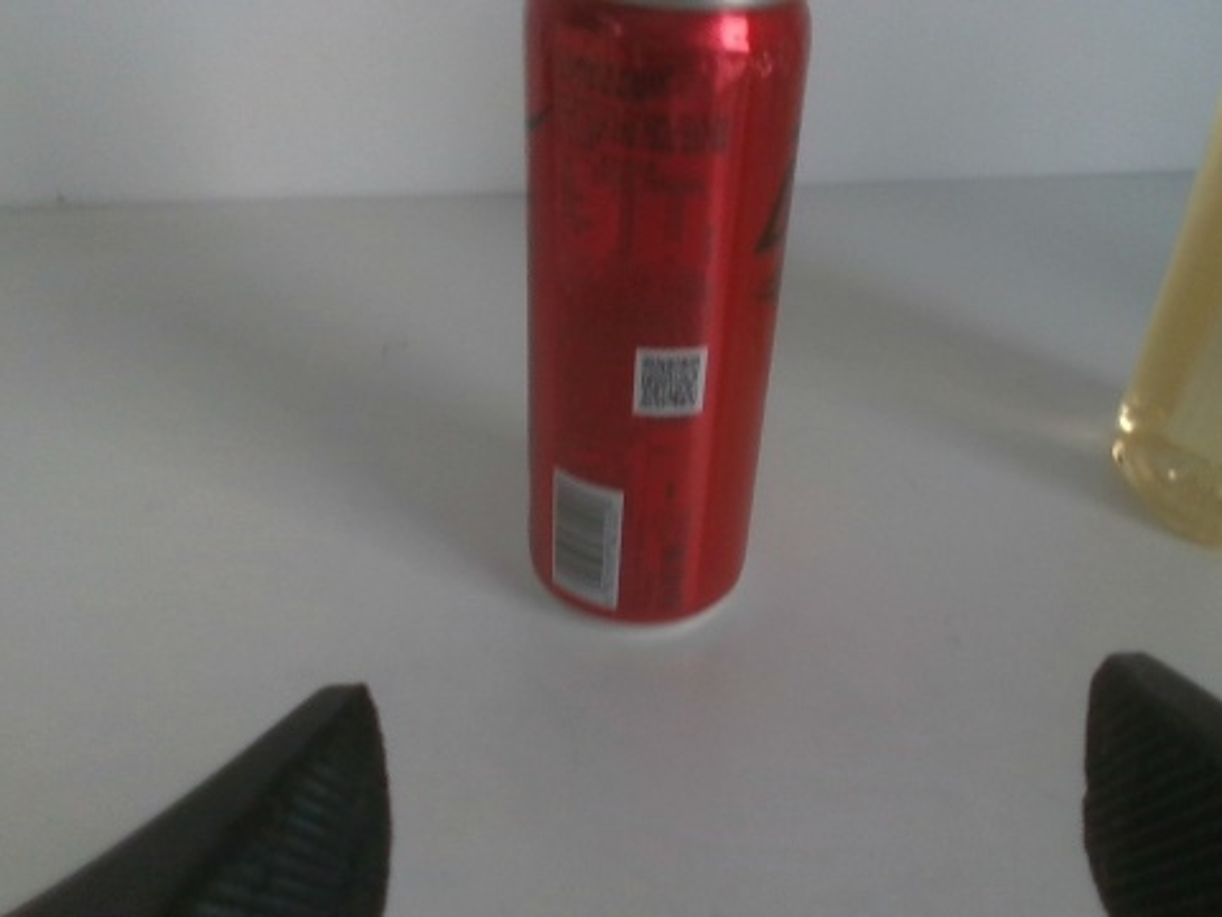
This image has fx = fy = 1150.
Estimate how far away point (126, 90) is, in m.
0.450
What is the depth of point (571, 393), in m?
0.242
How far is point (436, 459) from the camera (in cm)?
33.7
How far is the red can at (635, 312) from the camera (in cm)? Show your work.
Actual size ≈ 5.1 cm
Edge pixels: (530, 312), (775, 312)
Size in pixels = 775 - 530 = 245 px
Distance from the camera = focal length * actual size / size in pixels = 1150 * 5.1 / 245 = 23.9 cm
